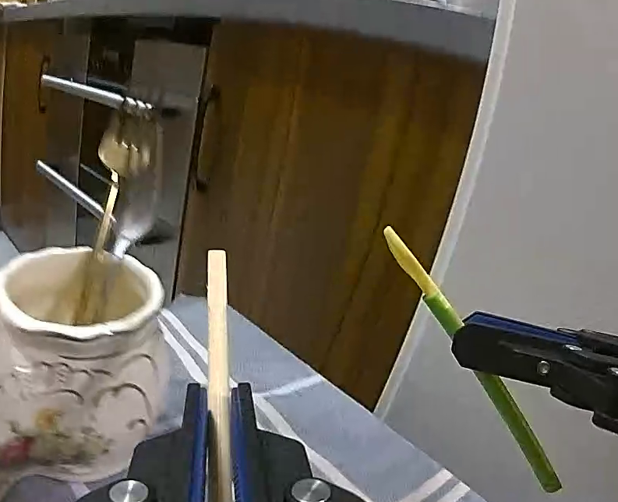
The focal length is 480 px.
What's the z-distance of the spot at x=499, y=194 from the camera? Round it.
=> About 30 centimeters.
Work out how far the spot at x=20, y=426 is from the camera's viewpoint. Round it.
=> About 16 centimeters.
Does the camera see the spot at x=570, y=3 from a shorter distance than the spot at x=398, y=217? Write 1 for yes and 0 for no.
=> 1
depth from camera for the spot at x=462, y=204
Round it.
=> About 32 centimeters.
